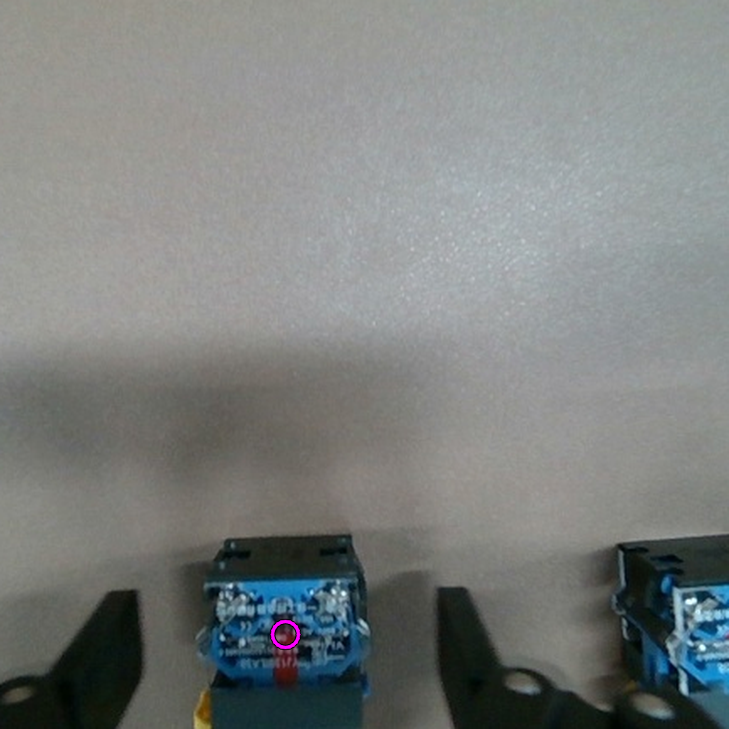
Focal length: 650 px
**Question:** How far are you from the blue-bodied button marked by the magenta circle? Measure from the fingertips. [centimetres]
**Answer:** The blue-bodied button marked by the magenta circle is 3.3 cm away.

